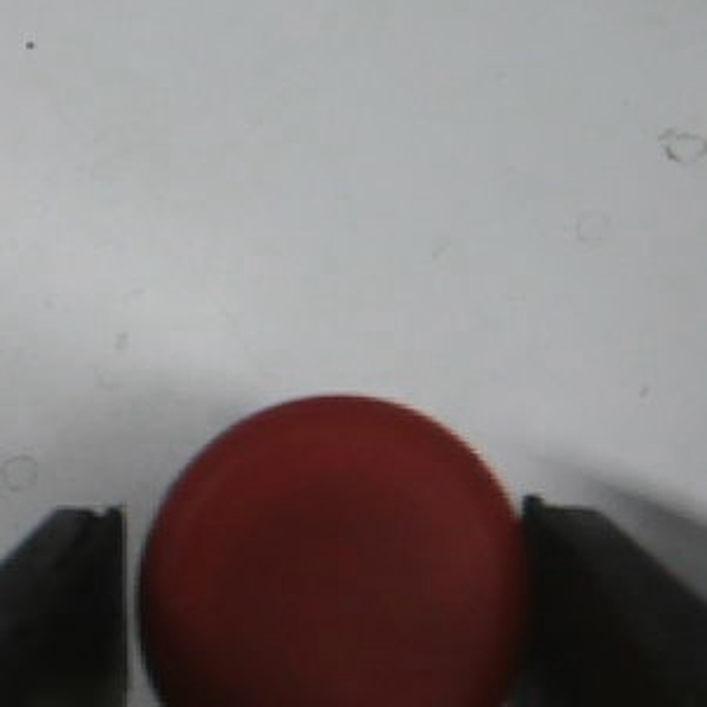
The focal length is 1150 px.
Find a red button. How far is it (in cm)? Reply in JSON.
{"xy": [337, 581], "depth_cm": 11.1}
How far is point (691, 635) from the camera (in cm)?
9.3
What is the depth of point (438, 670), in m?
0.111
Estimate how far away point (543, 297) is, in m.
0.201
